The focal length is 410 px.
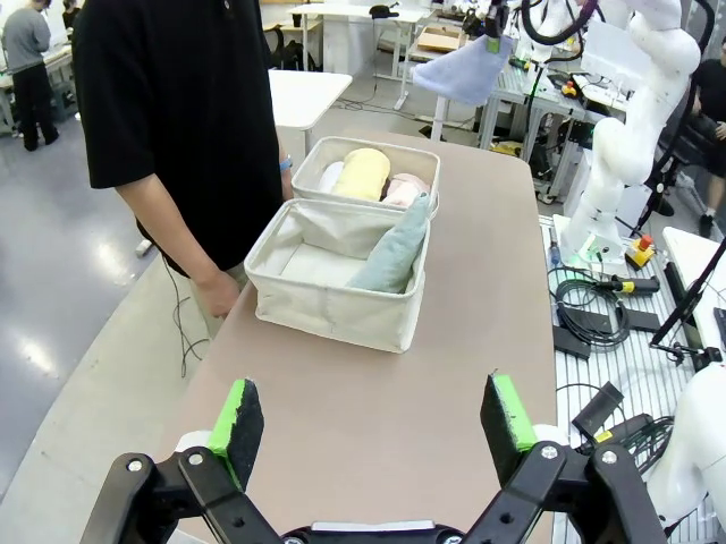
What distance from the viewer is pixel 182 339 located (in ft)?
5.664

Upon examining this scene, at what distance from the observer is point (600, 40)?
194.0 cm

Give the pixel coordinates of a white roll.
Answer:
(331, 177)

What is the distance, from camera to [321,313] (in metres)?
0.655

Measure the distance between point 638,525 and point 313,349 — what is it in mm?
634

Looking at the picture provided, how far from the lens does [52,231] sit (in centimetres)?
222.8

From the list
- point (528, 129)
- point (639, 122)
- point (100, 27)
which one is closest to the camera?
point (100, 27)

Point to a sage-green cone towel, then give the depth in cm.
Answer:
(396,253), 67.2 cm

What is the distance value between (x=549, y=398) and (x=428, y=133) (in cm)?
312.9

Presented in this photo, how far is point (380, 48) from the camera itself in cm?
467.0

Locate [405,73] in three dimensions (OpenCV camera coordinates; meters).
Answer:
(0.485, -2.200, 4.079)

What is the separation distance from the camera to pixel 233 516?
8.0 cm

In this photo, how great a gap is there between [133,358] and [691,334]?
6.952 ft

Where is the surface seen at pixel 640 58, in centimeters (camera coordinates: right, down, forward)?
(172.8, -134.4, 185.8)

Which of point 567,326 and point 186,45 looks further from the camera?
point 567,326

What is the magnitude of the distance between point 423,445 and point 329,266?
1.286 feet

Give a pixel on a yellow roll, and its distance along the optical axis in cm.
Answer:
[363, 171], 84.2 cm

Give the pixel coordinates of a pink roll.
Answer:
[405, 188]

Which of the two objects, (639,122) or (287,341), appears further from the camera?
(639,122)

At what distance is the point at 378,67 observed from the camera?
4.665 m

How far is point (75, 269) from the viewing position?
200.0 cm
